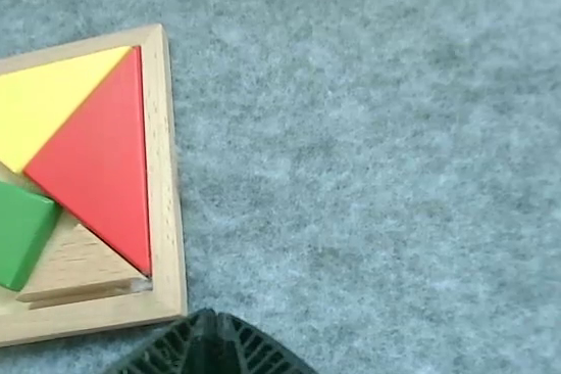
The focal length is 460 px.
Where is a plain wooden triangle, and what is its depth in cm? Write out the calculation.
Location: (79, 265)
Edges: (75, 227), (82, 292)
Apparent span = sqrt((82 - 75)^2 + (292 - 227)^2) = 65 px
Physical span ≈ 2.3 cm
Depth = focal length * physical span / apparent span = 460 * 2.3 / 65 = 16.3 cm
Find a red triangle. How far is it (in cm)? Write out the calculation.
Location: (90, 168)
Edges: (26, 166), (144, 160)
Apparent span = sqrt((144 - 26)^2 + (166 - 160)^2) = 118 px
Physical span ≈ 4.5 cm
Depth = focal length * physical span / apparent span = 460 * 4.5 / 118 = 17.5 cm
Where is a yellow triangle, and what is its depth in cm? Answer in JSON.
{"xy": [11, 111], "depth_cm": 18.0}
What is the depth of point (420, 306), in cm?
14.0
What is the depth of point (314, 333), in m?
0.142
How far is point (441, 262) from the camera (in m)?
0.143
